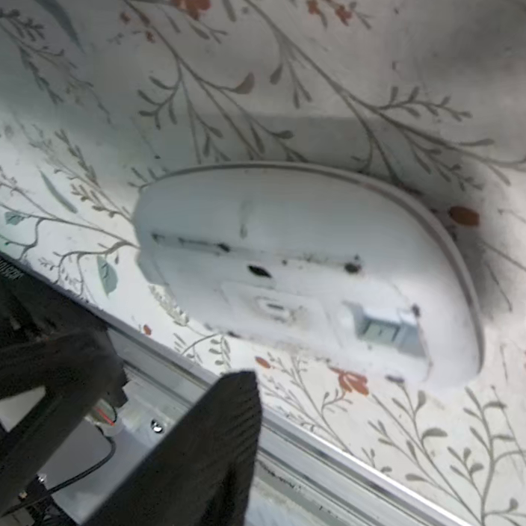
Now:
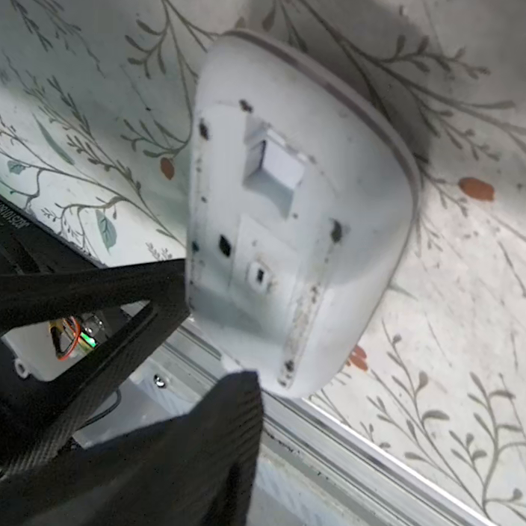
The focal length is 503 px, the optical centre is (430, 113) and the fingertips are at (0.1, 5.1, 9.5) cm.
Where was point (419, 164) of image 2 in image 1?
[412, 197]
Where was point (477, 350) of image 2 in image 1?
[471, 365]
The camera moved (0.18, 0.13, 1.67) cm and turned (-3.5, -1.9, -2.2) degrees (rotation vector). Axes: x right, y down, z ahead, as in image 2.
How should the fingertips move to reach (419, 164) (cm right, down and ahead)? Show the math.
Same point in image 1: (412, 197)
Lens distortion: small
With the camera's turn undone = (412, 197) rotated by (3.5, 1.9, 2.2) degrees = (426, 165)
Disparity in x = 426 - 419 = 7 px, too small to triangulate
Estimated depth ≈ 11.5 cm
Right of the camera = (x - centre x) * depth / focal length = (419 - 430) * 11.5 / 503 = -0.3 cm
Down from the camera = (y - centre y) * depth / focal length = (164 - 113) * 11.5 / 503 = 1.2 cm
Offset = (right, down, depth) - fingertips = (-0.3, 1.2, 11.5) - (0.1, 5.1, 9.5) = (-0.4, -3.9, 2.0) cm
Between the fingers? no
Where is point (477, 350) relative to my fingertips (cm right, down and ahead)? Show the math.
Same point in image 1: (471, 365)
Lens distortion: small, but non-square pixels can throw off triangulation
Estimated depth ≈ 13.4 cm
Right of the camera ≈ 1.3 cm
Down from the camera ≈ 5.9 cm
Offset = (right, down, depth) - fingertips = (1.3, 5.9, 13.4) - (0.1, 5.1, 9.5) = (1.2, 0.8, 3.9) cm
Between the fingers? no
